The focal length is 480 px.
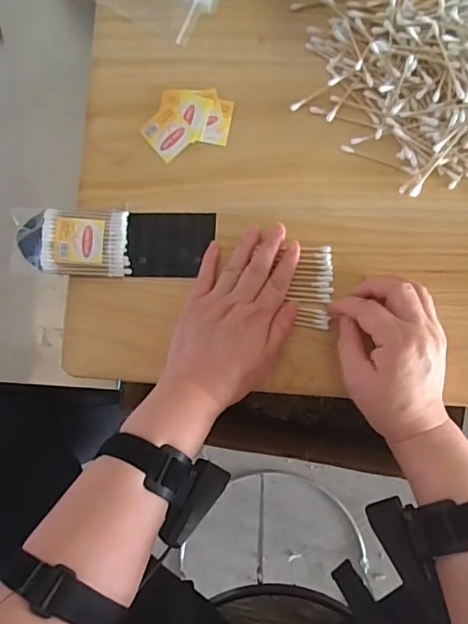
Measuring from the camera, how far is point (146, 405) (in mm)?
376

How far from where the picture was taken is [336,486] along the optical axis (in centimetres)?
88.9

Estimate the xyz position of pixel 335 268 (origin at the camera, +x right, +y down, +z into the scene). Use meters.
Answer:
(0.092, -0.039, 0.439)

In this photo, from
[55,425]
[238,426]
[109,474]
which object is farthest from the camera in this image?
[238,426]

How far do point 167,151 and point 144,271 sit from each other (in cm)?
11.5

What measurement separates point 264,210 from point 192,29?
0.188 metres

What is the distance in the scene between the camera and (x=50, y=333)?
51.4 centimetres

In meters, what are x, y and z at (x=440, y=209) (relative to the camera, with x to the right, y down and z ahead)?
(0.187, -0.092, 0.439)

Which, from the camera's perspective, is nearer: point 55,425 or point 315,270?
point 315,270

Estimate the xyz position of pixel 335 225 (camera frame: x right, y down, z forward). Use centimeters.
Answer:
(9.3, -7.9, 44.6)

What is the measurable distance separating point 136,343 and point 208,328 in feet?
0.259

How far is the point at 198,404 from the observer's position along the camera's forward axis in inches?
15.00

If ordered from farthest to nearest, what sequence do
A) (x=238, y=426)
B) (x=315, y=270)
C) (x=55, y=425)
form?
(x=238, y=426)
(x=55, y=425)
(x=315, y=270)

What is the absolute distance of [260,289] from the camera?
0.421 meters

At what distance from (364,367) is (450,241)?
0.155m

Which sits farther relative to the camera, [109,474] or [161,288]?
[161,288]

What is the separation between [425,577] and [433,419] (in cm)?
12.0

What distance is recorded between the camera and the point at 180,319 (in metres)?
0.430

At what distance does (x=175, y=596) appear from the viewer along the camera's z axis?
43.3cm

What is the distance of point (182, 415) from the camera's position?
0.372 meters

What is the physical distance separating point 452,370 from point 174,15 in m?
0.422

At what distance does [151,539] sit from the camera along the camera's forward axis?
0.340 m

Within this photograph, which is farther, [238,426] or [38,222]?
[238,426]
